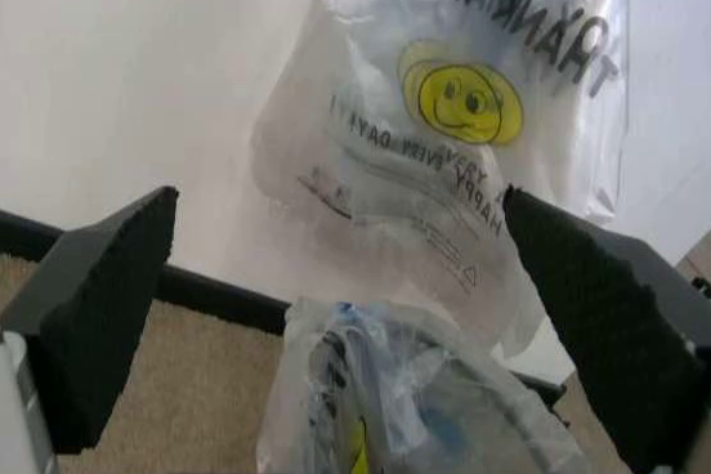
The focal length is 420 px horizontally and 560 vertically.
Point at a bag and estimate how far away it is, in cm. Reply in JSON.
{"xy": [455, 72], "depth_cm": 42.4}
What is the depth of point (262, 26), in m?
0.43
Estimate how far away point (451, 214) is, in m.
0.48
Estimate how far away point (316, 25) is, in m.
0.39
